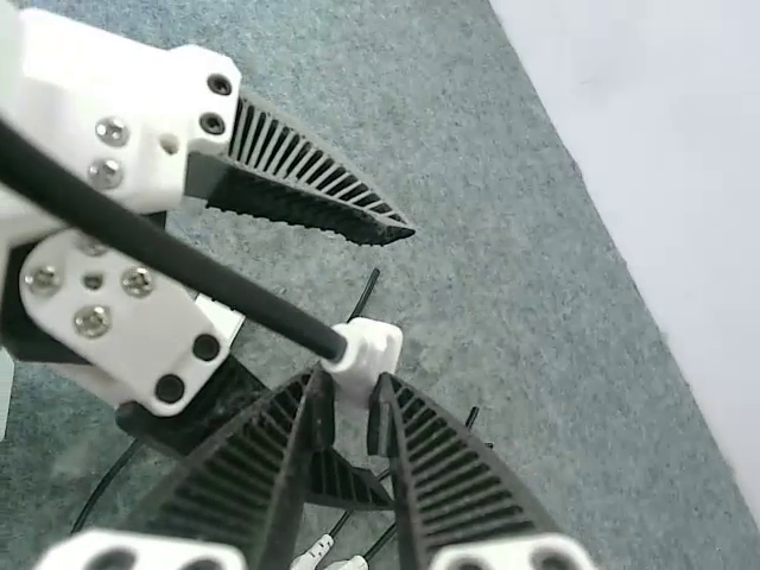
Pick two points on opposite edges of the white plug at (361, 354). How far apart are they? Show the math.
Real size ≈ 2.0 cm
Edge pixels: (347, 398), (373, 320)
Size in the image = √((373 - 347)² + (398 - 320)²) = 82 px
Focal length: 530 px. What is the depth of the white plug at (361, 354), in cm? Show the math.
Distance = focal length · real size / size in the image = 530 · 2.0 / 82 = 12.9 cm
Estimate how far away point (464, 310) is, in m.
0.41
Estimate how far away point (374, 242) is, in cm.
15.7
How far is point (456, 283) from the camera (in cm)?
41.9
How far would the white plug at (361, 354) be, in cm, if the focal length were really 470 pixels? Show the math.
Distance = focal length · real size / size in the image = 470 · 2.0 / 82 = 11.5 cm
